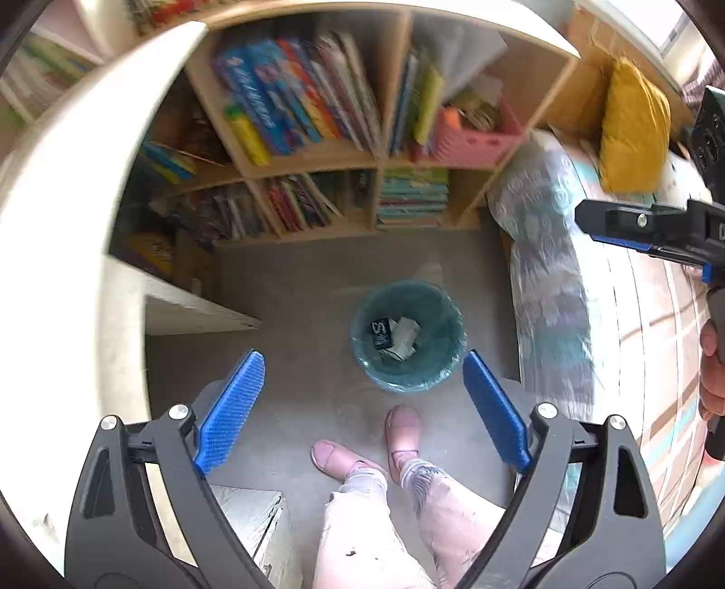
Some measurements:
The distance from the camera to the teal bin at 408,335 is 0.77 metres.
Of the pair pixel 240,462 and pixel 475,232, the one farther out is pixel 475,232.
From the lens, pixel 133,337 is about 0.24 metres away.
distance from pixel 451,463 to the teal bin at 408,335 is roughly 0.49 metres
